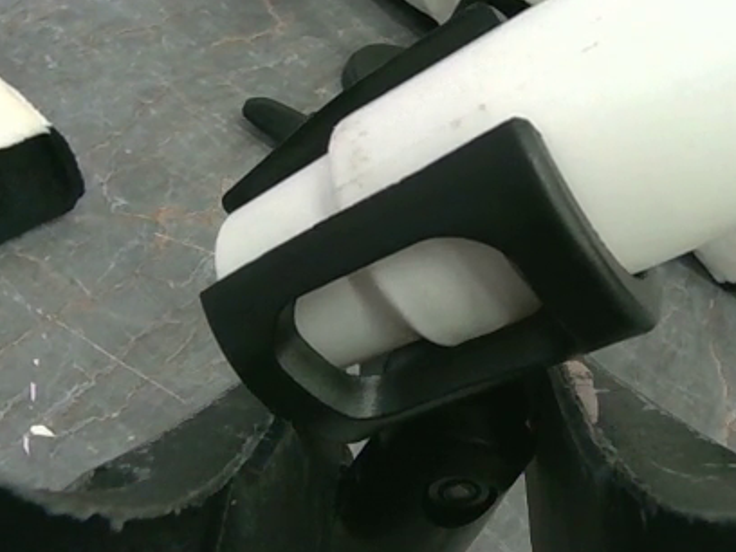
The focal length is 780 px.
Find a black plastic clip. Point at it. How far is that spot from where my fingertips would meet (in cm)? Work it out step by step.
Where the fingertips would meet: at (431, 323), depth ≈ 14.9 cm
Black plastic clip: at (489, 197), depth ≈ 8.0 cm
Ahead = object depth − fingertip depth = 8.0 − 14.9 = -6.9 cm
Right of the fingertips ≈ 0.7 cm
Down from the fingertips ≈ -2.1 cm
Straight-line distance = √(ahead² + right² + down²) = √((-6.9)² + 0.7² + (-2.1)²) = 7.2 cm
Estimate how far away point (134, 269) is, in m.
0.353
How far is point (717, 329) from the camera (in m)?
0.571
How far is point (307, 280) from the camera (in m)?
0.089
